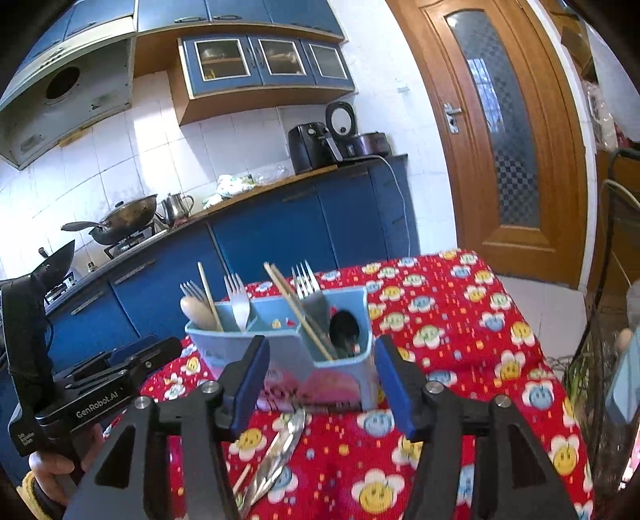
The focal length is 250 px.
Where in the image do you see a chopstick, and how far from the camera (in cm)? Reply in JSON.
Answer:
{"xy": [242, 477], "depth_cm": 16.1}

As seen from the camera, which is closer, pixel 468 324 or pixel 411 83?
pixel 468 324

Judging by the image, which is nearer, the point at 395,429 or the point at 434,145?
the point at 395,429

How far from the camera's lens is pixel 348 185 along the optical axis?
1.092 metres

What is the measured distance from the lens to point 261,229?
84.3 centimetres

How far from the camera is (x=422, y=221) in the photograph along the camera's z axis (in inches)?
59.24

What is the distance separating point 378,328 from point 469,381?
0.460 feet

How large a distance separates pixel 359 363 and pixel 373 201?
3.808 feet

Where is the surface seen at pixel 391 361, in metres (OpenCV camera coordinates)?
(0.029, 0.034, 0.094)

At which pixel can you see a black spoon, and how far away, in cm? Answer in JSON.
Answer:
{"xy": [343, 327], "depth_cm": 23.2}

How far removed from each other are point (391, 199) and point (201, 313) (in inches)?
51.07

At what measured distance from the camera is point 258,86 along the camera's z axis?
2.929ft

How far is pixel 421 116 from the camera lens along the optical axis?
1126 millimetres

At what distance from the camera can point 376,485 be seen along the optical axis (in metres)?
0.136

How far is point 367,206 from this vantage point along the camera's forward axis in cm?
120.1

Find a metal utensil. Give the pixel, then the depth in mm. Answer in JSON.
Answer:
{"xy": [279, 452], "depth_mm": 180}

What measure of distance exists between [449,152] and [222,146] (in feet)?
4.158

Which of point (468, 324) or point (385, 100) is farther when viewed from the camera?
point (385, 100)

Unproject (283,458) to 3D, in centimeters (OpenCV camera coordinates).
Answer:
(-3.3, 16.2, 17.5)

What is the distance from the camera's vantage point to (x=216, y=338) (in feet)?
0.694
